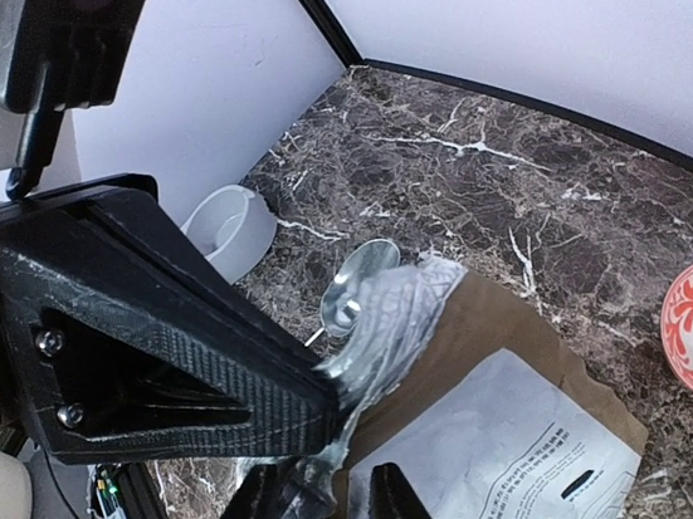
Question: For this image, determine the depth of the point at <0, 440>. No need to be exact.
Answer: 26 in

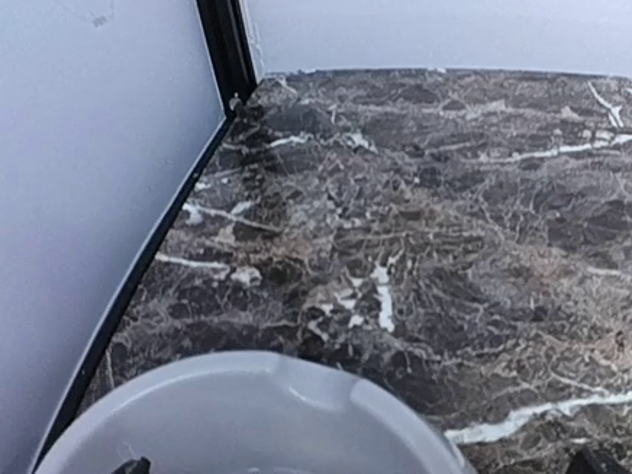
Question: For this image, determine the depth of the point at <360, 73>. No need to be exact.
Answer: 16 in

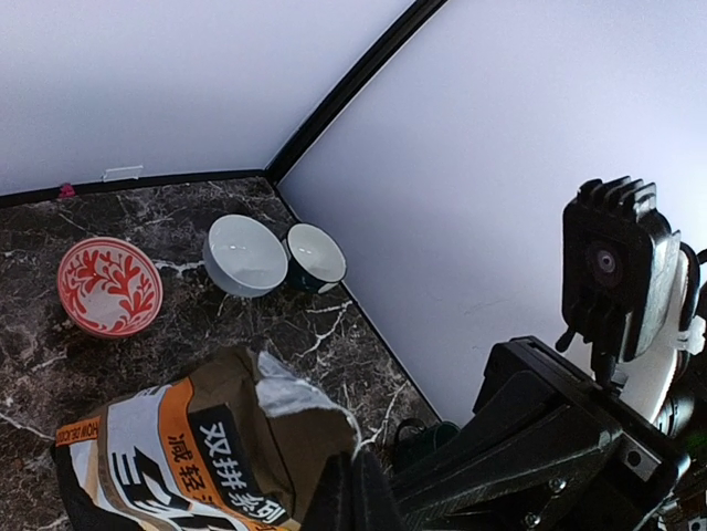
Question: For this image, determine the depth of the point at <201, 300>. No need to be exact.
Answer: 18 in

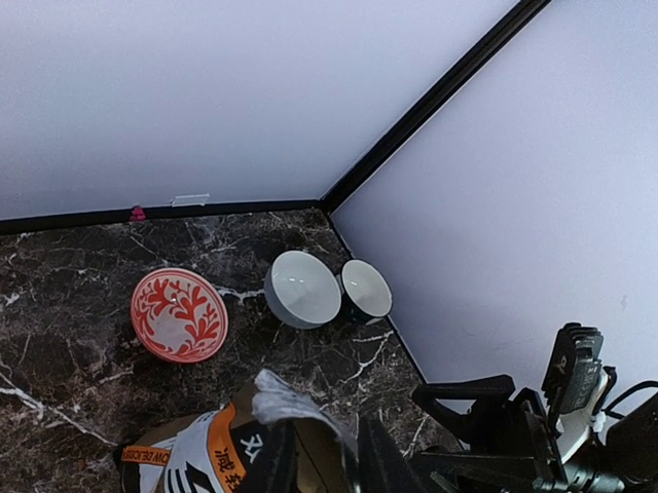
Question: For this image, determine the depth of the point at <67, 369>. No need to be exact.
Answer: 12 in

